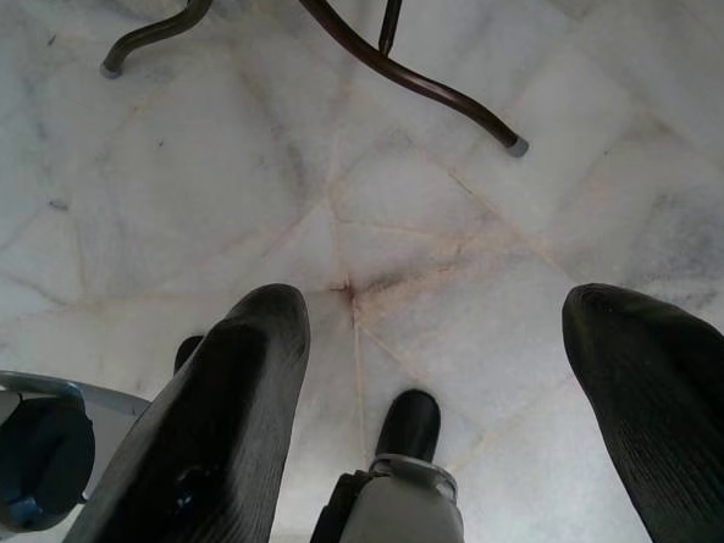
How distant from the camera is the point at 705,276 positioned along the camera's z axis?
643 millimetres

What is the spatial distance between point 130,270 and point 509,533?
62.4 cm

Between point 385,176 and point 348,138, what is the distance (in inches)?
3.13

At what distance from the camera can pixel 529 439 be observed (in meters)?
0.624

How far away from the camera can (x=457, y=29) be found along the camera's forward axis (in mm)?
730

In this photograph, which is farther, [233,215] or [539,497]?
[233,215]

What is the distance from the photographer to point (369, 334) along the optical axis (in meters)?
0.666

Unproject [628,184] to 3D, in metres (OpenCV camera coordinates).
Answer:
(0.364, -0.118, 0.671)

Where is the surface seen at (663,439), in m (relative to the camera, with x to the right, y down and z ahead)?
(0.042, 0.023, 0.068)

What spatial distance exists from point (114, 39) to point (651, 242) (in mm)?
876

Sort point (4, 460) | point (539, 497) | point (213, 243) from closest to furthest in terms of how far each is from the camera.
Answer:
point (4, 460) → point (539, 497) → point (213, 243)

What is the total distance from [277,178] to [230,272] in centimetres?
15.1

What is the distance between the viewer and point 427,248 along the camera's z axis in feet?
2.226

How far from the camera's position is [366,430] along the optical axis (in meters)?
0.645

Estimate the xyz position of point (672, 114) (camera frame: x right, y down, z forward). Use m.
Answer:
(0.434, -0.220, 0.685)

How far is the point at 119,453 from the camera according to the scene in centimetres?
6.0

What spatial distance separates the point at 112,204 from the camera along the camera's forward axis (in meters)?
0.748

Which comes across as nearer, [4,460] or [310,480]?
[4,460]

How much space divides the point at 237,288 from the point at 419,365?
273 mm

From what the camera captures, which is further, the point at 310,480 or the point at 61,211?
the point at 61,211

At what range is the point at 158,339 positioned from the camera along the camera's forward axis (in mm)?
703

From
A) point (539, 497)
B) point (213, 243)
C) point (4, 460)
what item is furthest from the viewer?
point (213, 243)

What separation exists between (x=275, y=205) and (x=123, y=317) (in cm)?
27.0
